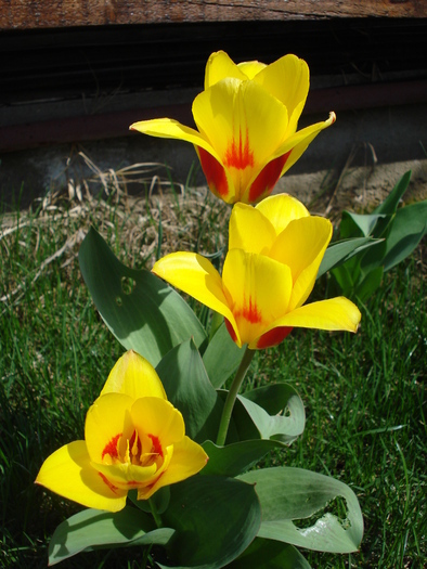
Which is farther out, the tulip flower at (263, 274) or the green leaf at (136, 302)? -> I'd go with the green leaf.
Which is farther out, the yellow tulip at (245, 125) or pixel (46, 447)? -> I'd go with pixel (46, 447).
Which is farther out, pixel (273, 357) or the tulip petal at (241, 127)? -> I'd go with pixel (273, 357).
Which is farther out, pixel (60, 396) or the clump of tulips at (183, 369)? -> I'd go with pixel (60, 396).
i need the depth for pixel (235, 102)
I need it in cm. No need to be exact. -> Looks like 57 centimetres.
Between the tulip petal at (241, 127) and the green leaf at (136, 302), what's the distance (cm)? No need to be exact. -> About 15 centimetres, straight-line.
